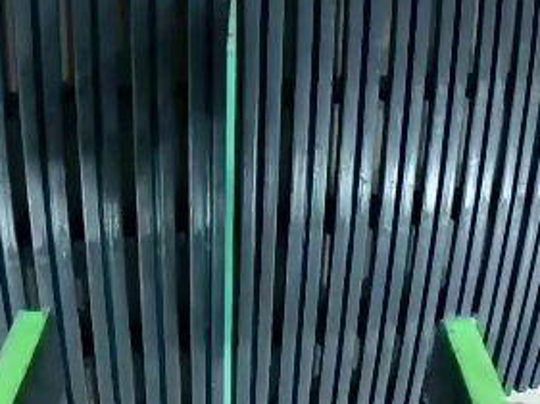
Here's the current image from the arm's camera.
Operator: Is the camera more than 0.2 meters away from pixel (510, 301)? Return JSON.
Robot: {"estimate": true}
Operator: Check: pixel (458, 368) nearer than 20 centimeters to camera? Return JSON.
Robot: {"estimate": true}
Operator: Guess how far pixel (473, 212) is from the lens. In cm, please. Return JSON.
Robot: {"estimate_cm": 24.2}
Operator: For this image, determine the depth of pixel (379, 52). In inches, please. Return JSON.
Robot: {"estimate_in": 8.1}
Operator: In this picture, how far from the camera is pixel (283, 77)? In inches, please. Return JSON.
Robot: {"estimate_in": 8.0}
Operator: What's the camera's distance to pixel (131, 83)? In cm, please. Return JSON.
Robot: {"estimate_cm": 18.9}
